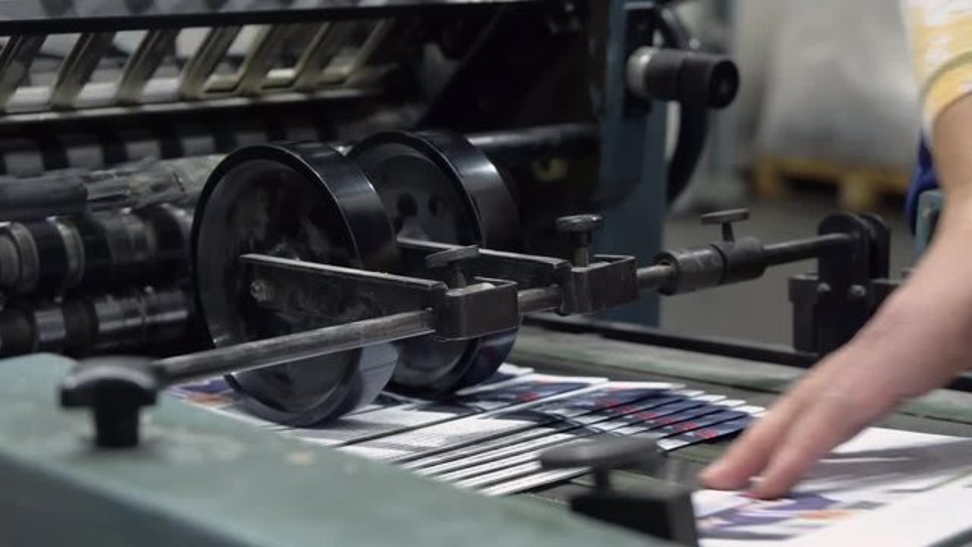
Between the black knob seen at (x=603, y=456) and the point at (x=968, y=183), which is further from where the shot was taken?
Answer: point at (x=968, y=183)
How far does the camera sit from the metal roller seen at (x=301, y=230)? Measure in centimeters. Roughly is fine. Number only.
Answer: 186
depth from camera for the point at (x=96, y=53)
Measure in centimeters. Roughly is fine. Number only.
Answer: 205
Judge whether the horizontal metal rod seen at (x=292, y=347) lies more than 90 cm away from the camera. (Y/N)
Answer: Y
